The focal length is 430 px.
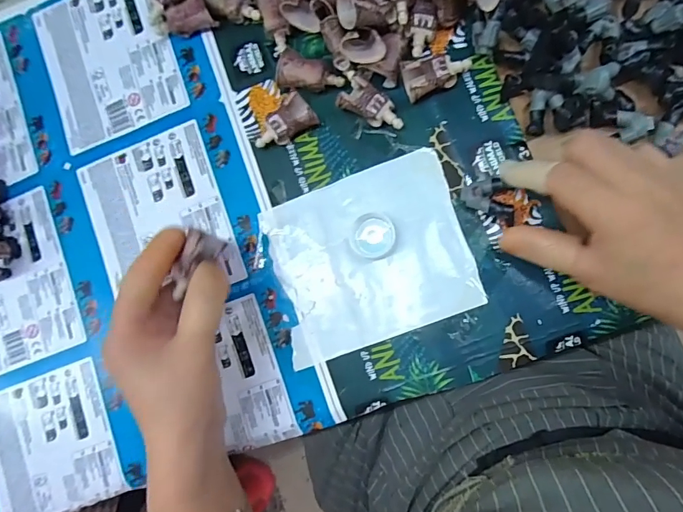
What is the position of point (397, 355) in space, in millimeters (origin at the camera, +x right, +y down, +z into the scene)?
(41, 72, 307)

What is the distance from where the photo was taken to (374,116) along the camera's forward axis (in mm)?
309

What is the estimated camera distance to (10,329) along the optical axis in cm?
37.7

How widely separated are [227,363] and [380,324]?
12.1 centimetres

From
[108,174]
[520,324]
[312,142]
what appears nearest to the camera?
[520,324]

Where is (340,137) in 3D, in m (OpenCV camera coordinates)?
(0.000, -0.089, 0.328)

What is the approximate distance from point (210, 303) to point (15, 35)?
0.310 metres

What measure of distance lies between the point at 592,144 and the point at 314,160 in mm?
191

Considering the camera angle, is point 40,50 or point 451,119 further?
point 40,50

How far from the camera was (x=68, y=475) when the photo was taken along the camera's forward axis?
35.5 cm

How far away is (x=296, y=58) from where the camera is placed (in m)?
0.321

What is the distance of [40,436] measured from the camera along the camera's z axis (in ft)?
1.189

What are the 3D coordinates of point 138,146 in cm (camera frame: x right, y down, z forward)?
(-16.0, -8.7, 36.1)

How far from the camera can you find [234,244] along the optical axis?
0.341 metres

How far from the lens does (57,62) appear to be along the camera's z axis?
1.266 feet

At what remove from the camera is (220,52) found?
355 millimetres

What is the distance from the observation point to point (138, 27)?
0.373 m

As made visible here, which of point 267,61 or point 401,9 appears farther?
point 267,61

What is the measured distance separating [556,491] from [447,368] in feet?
0.325

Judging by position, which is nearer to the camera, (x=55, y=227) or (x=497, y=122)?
(x=497, y=122)

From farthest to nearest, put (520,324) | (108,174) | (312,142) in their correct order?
(108,174) > (312,142) > (520,324)

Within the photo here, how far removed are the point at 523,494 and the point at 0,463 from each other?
0.394 m

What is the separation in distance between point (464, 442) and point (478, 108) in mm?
258
